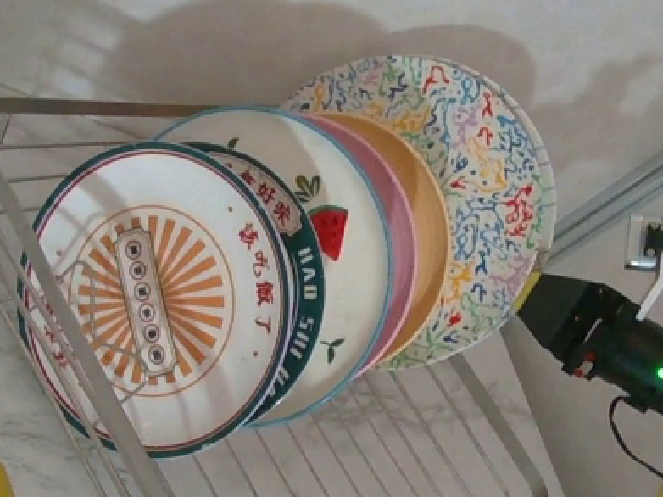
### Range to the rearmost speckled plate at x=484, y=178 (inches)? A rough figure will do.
22 in

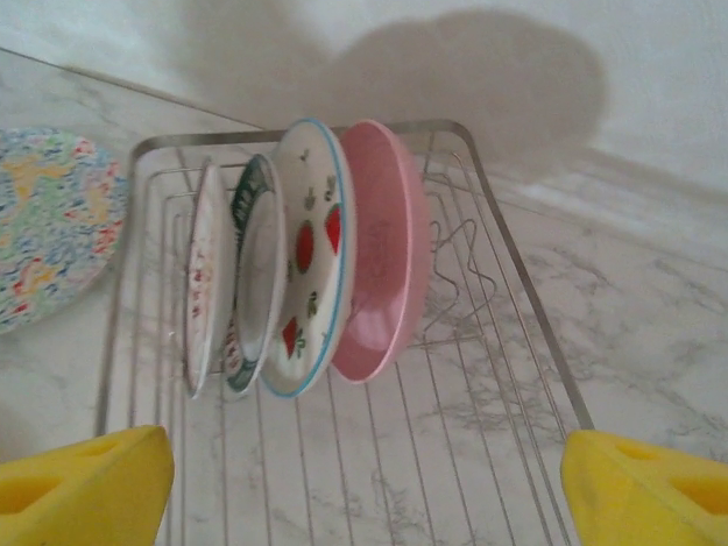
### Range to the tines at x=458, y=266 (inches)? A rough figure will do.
19 in

